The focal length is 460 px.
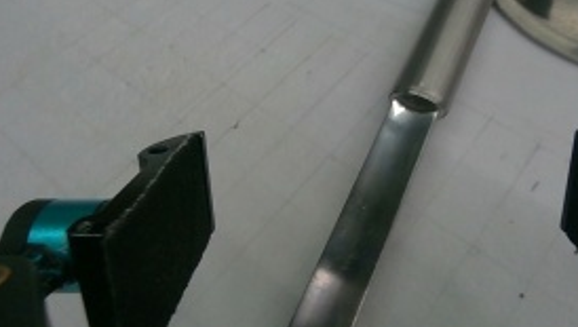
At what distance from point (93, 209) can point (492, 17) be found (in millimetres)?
179

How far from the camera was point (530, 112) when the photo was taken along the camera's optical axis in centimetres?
16.2

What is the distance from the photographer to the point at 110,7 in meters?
0.234

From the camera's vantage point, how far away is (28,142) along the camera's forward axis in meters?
0.195

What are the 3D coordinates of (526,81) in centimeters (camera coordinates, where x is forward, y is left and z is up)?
(16.9, -9.3, 3.2)

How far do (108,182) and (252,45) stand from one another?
82mm

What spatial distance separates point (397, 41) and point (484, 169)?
0.070 m

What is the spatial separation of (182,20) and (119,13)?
3.4cm

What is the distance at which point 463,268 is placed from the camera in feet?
0.451

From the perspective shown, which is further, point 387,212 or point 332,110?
point 332,110

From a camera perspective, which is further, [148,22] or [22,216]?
[148,22]

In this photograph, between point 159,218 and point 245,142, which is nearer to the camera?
point 159,218

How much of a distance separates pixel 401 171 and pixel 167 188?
87 mm

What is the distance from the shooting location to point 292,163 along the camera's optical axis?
16.9 centimetres

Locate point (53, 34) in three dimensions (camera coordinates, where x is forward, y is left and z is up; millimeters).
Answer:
(229, 112, 62)

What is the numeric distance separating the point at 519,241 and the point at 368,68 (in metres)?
0.089

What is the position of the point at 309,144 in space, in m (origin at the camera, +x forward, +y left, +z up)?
(0.172, -0.008, 0.007)

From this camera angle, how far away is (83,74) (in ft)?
0.692

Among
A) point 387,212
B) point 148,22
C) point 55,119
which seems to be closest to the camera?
point 387,212

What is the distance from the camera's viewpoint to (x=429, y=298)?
135mm

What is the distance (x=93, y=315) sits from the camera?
0.071 meters

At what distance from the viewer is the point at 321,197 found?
0.523 ft

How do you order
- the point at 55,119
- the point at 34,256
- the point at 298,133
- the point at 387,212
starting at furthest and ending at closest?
the point at 55,119
the point at 298,133
the point at 387,212
the point at 34,256
